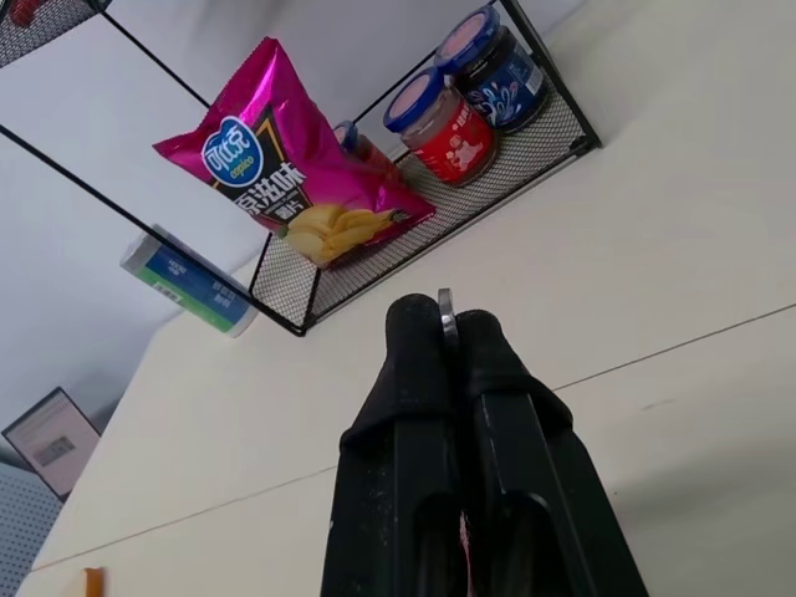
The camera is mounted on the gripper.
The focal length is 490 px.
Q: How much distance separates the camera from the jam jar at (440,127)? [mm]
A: 368 mm
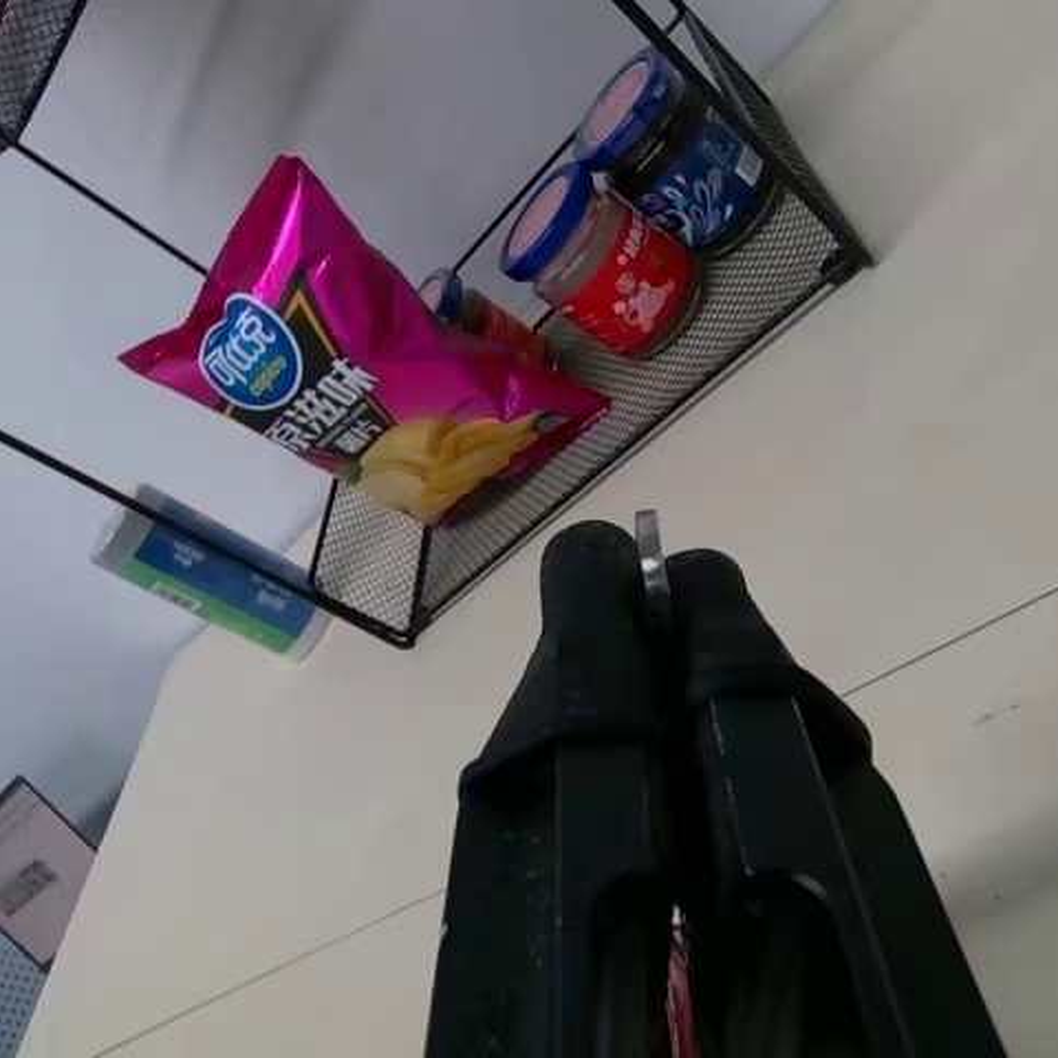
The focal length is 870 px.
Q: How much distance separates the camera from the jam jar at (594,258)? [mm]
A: 377 mm
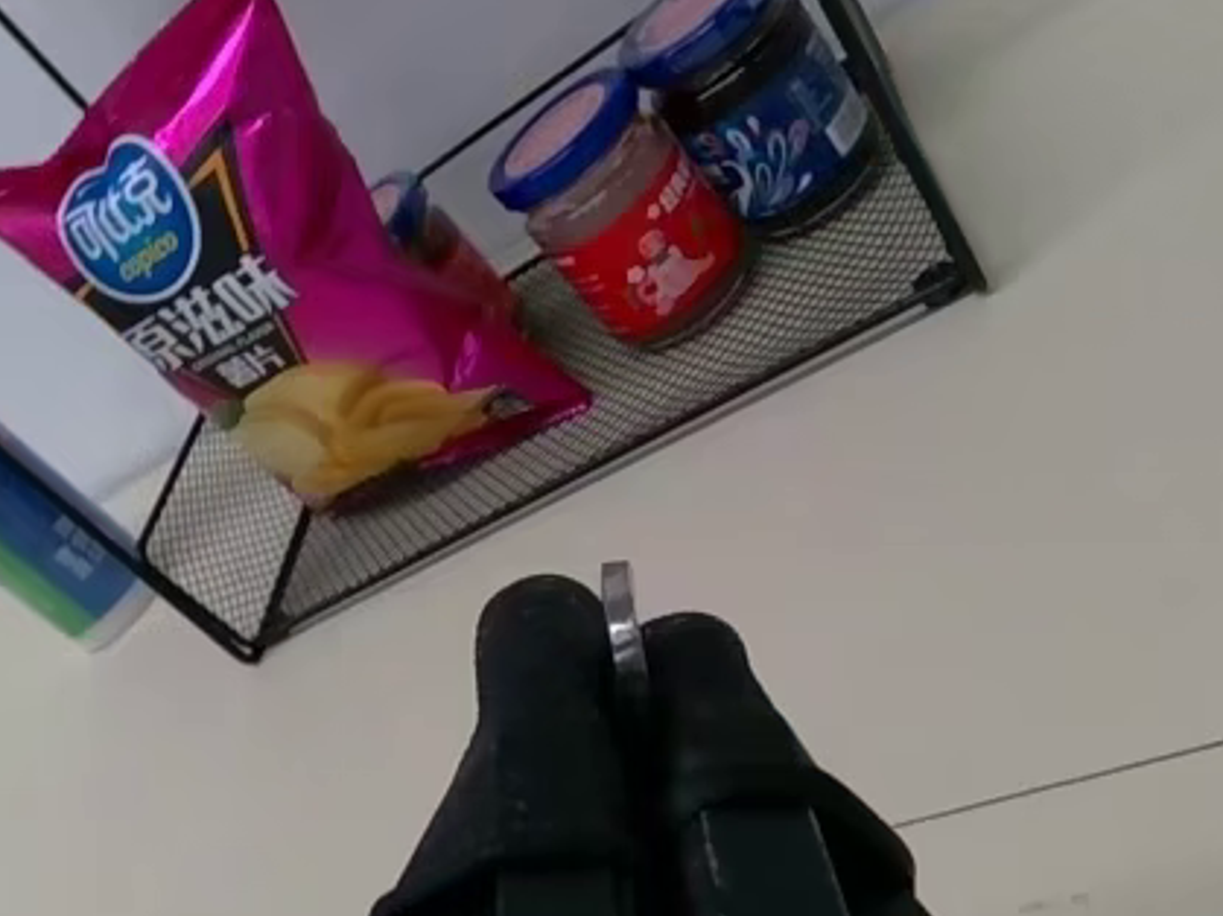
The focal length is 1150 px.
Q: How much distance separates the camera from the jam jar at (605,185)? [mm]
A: 368 mm
